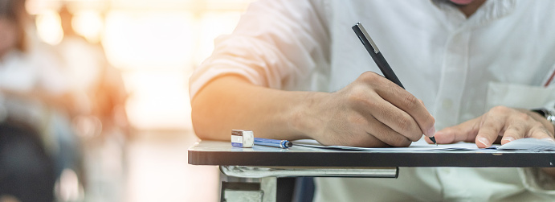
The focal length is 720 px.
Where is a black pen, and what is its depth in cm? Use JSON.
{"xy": [377, 56], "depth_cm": 67.2}
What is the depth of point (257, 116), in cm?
79.6
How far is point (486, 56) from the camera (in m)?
0.973
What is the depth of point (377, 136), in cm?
66.3
